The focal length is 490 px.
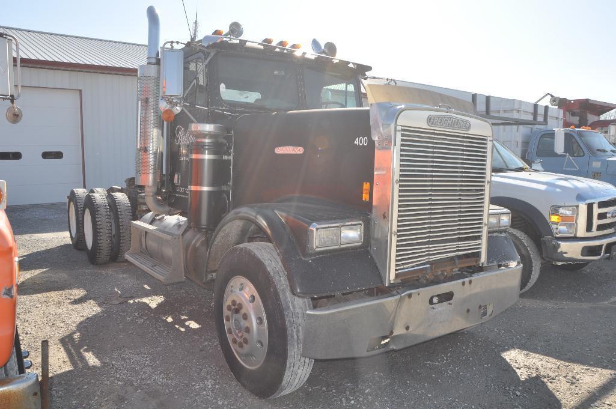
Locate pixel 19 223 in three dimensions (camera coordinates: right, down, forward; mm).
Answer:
(-5831, 389, 9852)

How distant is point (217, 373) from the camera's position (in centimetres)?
359

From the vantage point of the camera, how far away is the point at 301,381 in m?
3.09

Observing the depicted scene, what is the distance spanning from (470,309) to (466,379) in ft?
1.98

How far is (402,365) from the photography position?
383cm

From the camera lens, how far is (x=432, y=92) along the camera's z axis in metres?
3.62

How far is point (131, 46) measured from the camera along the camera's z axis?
17766mm

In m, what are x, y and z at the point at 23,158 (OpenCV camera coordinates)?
(-7.11, -1.15, 12.16)

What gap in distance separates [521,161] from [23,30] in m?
16.6

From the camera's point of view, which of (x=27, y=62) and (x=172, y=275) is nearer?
(x=172, y=275)

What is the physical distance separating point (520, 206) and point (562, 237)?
1.88ft

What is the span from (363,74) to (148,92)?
2264mm

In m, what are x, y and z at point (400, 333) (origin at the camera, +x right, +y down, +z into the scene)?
(0.58, 0.81, 3.06)

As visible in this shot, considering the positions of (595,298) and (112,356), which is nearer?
(112,356)

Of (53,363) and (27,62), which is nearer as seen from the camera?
(53,363)

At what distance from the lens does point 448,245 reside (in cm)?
339

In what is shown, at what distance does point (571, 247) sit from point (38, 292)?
602 centimetres

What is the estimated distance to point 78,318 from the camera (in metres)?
4.62

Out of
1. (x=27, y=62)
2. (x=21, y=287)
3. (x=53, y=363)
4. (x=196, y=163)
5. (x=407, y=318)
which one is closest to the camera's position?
(x=407, y=318)

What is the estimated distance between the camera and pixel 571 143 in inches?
356

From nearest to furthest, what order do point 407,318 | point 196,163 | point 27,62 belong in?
point 407,318 → point 196,163 → point 27,62

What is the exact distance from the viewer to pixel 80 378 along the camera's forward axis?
11.4ft

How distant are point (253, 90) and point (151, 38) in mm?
1103
